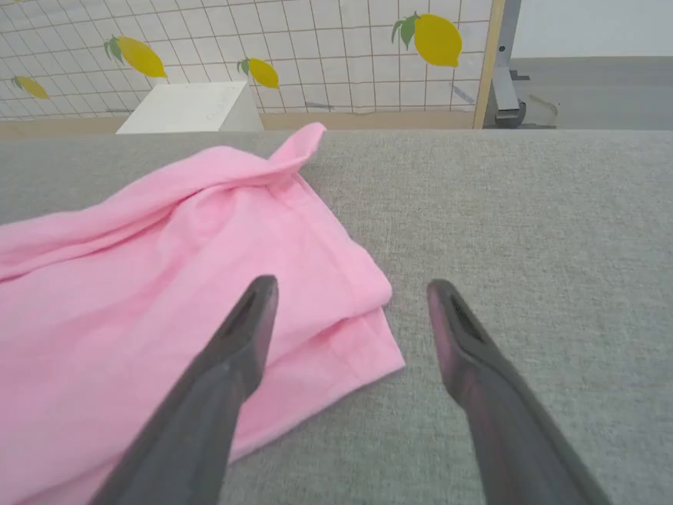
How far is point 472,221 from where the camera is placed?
0.650 feet

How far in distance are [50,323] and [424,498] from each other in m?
0.173

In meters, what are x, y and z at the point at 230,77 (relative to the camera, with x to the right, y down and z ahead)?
(-0.220, -0.364, 0.786)

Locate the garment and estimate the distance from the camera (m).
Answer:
[100, 284], 0.183 m

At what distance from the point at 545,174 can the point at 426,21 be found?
0.538m

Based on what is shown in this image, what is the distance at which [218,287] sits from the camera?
173 millimetres

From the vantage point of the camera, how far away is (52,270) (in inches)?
7.44

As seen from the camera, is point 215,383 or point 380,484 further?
point 380,484

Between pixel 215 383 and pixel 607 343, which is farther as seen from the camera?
pixel 607 343

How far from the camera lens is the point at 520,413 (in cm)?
7.1

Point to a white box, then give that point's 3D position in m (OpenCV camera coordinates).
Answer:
(191, 107), at (-0.286, -0.288, 0.751)

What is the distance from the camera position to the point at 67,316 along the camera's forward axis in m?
0.172

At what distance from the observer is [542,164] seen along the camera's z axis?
0.226 m

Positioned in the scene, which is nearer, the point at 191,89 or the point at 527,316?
the point at 527,316

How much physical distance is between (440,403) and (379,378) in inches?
0.97

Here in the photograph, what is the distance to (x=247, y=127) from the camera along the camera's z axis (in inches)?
31.43

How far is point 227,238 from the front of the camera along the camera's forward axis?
0.187 meters

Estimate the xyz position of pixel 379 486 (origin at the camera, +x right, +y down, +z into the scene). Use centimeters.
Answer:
(1.5, 8.0, 12.8)

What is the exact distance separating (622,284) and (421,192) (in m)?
0.106

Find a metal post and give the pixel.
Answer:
[507, 54]
